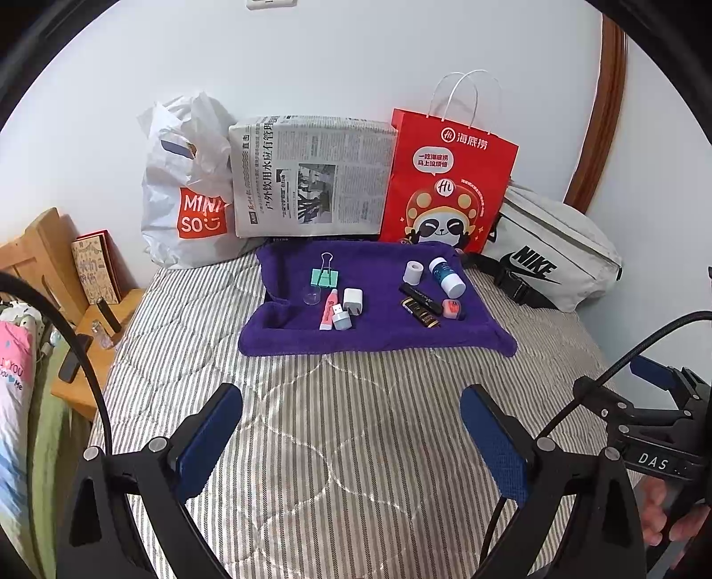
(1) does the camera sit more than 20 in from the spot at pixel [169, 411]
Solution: no
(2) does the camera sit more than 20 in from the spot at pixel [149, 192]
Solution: no
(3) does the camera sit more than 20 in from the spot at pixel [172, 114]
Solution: no
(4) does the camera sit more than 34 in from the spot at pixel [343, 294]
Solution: no
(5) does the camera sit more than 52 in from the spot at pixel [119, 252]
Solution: no
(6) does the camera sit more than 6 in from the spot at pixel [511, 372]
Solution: yes
